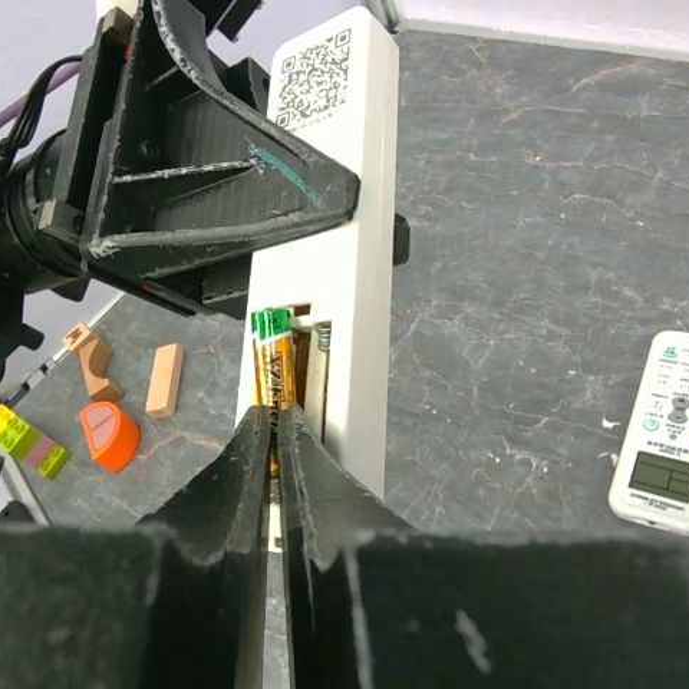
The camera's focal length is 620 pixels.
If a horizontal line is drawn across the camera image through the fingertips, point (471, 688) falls below it.
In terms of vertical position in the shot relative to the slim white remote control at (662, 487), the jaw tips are further up.
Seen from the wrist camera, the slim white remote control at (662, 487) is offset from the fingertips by 0.222 meters right.
